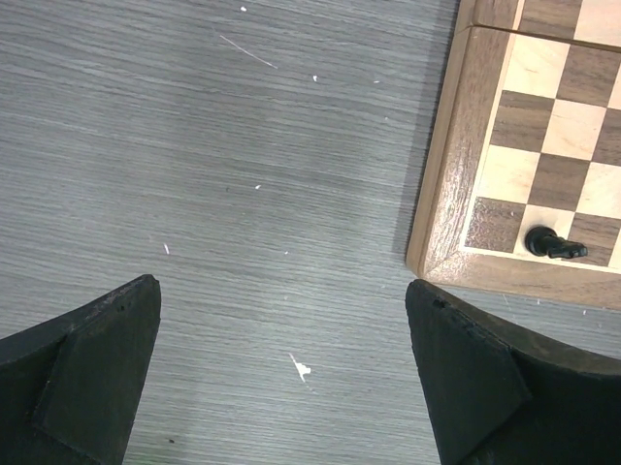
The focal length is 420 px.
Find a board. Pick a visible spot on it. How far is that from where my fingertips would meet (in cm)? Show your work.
Where the fingertips would meet: at (281, 285), depth ≈ 14.9 cm
Board: at (568, 123), depth ≈ 23.2 cm
Forward = object depth - fingertip depth = 23.2 - 14.9 = 8.3 cm
Right of the fingertips ≈ 15.8 cm
Down from the fingertips ≈ -8.0 cm
Distance = √(forward² + right² + down²) = √(8.3² + 15.8² + (-8.0)²) = 19.6 cm
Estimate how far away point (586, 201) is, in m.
0.242
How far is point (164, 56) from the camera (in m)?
0.242
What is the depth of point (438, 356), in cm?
11.7
